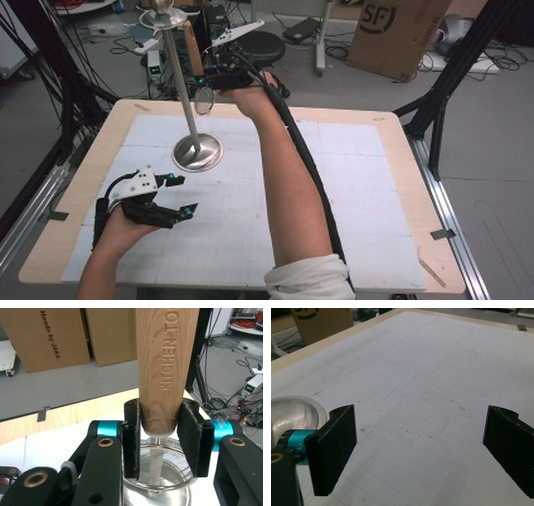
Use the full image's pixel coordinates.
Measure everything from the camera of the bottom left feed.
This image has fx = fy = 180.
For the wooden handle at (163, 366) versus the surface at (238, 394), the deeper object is the surface at (238, 394).
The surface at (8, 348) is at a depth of 6.6 ft.
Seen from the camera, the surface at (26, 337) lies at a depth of 5.1 ft.
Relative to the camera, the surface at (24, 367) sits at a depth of 5.7 ft.
